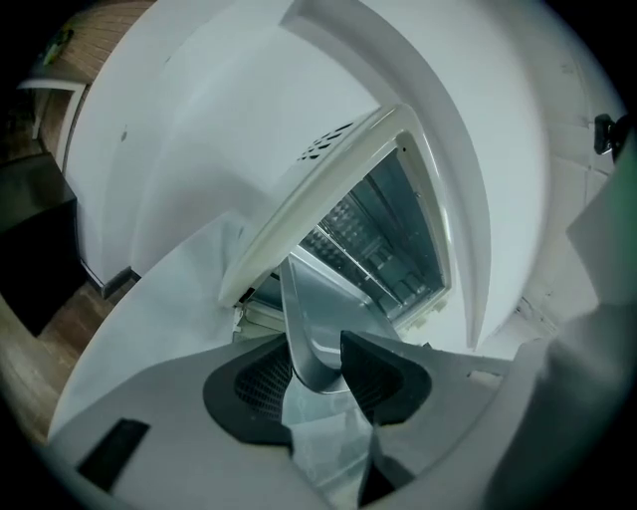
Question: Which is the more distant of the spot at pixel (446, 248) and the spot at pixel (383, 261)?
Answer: spot at pixel (383, 261)

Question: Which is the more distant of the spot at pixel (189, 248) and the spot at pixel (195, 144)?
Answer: spot at pixel (195, 144)

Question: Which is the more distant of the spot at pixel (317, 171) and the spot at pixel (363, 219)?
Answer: spot at pixel (363, 219)

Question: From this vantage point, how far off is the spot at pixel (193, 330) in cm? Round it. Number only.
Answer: 11

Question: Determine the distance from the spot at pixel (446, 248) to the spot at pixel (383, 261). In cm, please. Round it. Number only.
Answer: 24

